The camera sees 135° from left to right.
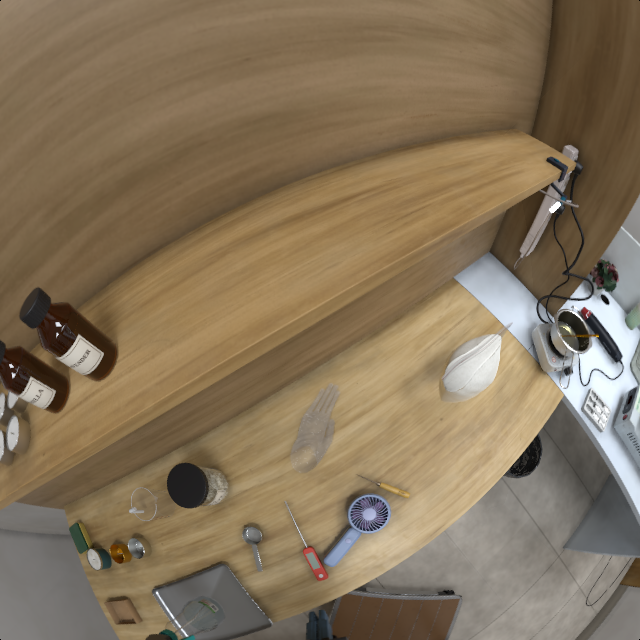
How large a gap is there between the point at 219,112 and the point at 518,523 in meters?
1.79

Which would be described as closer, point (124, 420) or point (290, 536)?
point (124, 420)

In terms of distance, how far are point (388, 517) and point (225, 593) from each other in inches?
17.24

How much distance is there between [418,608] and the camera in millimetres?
639

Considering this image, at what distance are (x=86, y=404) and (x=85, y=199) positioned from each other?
0.18 meters

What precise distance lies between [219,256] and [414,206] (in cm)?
18.9

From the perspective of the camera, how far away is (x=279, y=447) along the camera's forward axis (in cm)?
58.4

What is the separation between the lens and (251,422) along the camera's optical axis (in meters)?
0.62

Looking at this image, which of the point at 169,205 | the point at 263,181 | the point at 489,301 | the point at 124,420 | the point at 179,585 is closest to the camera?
the point at 124,420

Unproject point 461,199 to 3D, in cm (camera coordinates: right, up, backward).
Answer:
(14.9, 12.7, -24.1)

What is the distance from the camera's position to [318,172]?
0.29m

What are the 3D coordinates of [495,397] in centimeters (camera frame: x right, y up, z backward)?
(44.9, -19.8, -57.7)

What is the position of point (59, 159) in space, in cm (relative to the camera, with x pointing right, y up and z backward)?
(-21.7, 13.3, -12.2)

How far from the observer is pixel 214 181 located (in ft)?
0.77

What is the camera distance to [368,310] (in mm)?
618

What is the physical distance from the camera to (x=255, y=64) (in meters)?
0.16

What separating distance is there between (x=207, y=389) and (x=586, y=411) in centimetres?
98.5

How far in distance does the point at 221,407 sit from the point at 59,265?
0.46 meters

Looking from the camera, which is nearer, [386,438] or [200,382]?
[200,382]

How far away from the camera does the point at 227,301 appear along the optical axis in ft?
0.65

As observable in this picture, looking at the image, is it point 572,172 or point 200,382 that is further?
point 572,172

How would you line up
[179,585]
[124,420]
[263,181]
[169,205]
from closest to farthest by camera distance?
[124,420] → [169,205] → [263,181] → [179,585]

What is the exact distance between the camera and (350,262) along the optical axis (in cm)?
20.4
